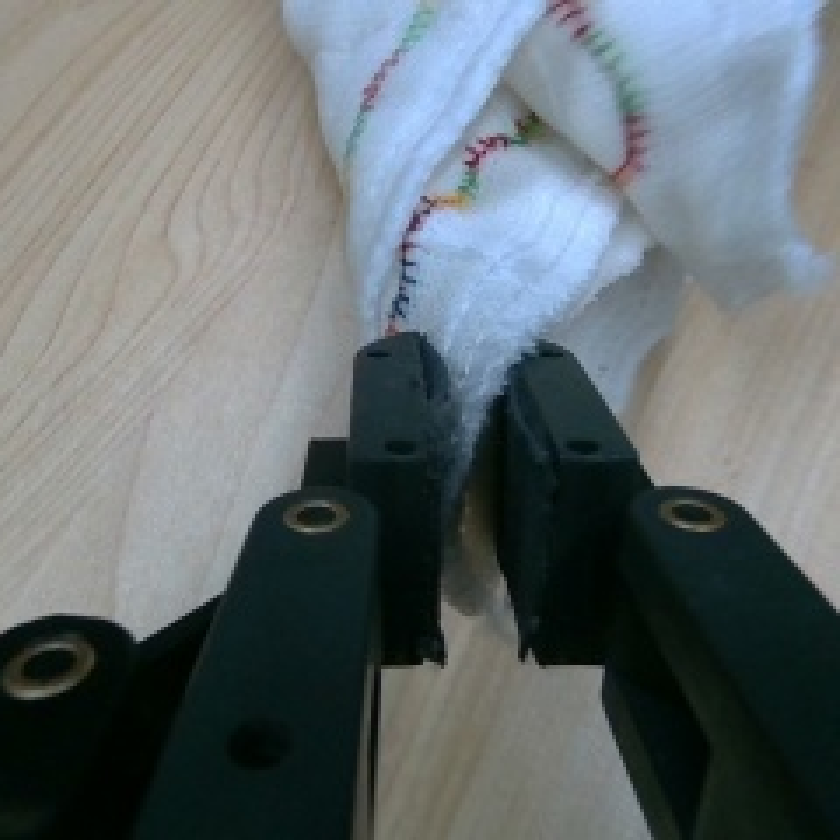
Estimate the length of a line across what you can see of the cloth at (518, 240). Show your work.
Physical span ≈ 6.5 cm
Edges: (347, 245), (798, 233)
Apparent span = √((798 − 347)² + (245 − 233)²) = 451 px
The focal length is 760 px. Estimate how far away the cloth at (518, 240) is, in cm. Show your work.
Distance = focal length × physical span ÷ apparent span = 760 × 6.5 ÷ 451 = 11.0 cm
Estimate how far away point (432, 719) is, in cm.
12.5
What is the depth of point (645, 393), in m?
0.15
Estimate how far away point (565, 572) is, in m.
0.08
